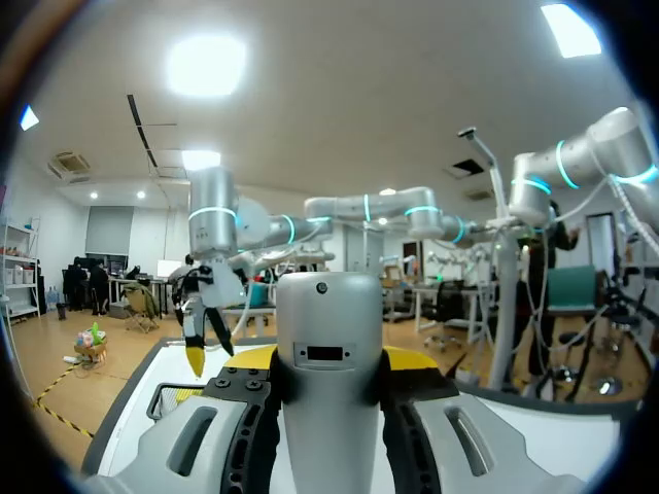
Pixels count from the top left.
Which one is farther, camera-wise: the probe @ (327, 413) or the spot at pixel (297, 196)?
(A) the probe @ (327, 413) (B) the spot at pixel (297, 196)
(B) the spot at pixel (297, 196)
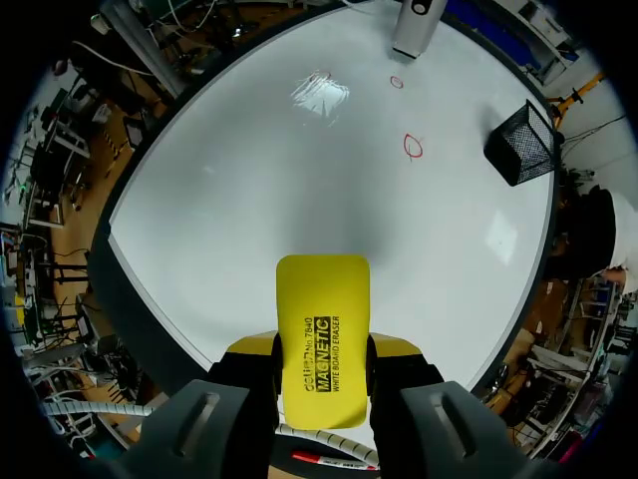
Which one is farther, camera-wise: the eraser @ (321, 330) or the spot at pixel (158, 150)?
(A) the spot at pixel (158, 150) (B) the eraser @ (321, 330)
(A) the spot at pixel (158, 150)
